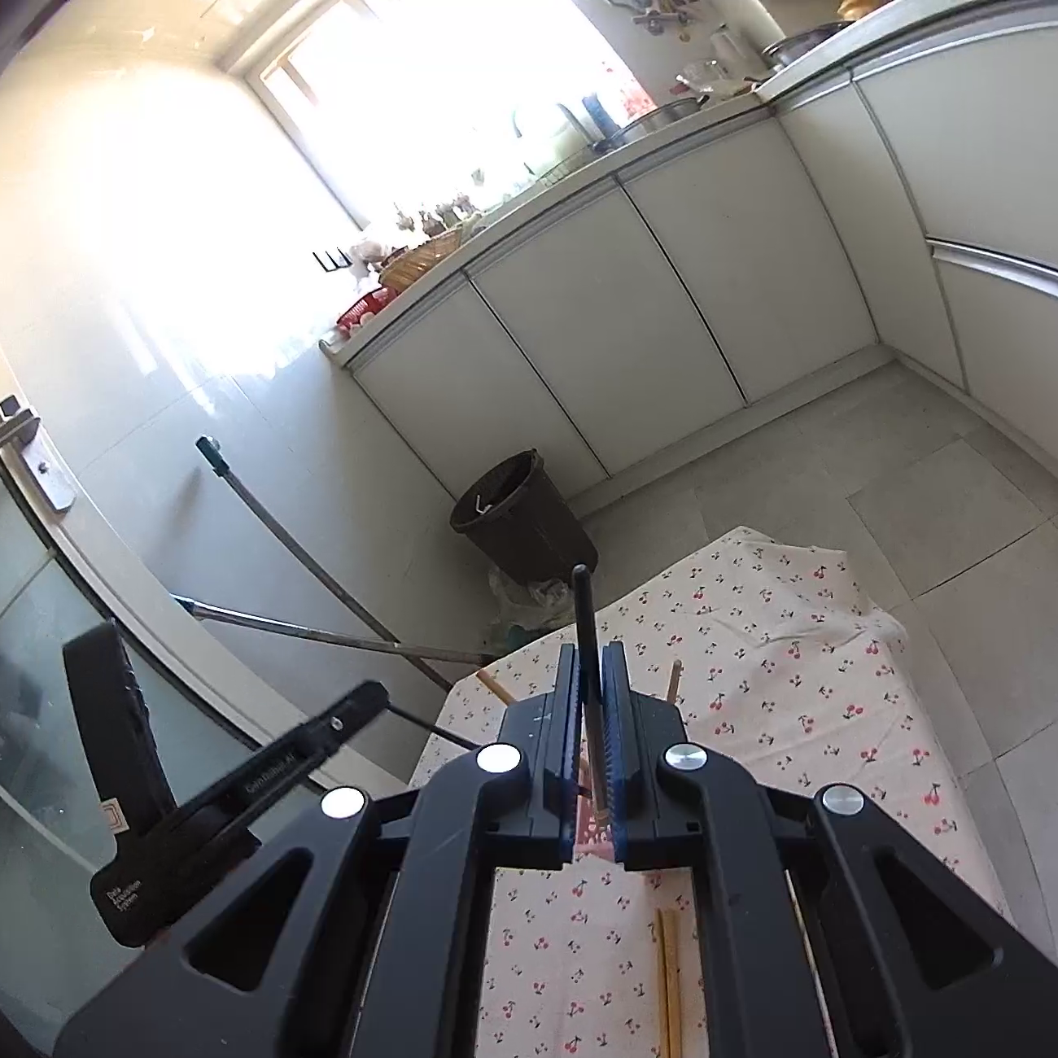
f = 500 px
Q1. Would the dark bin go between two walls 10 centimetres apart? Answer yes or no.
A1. No.

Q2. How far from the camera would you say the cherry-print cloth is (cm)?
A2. 42.6

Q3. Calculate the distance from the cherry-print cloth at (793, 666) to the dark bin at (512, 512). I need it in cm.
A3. 73.1

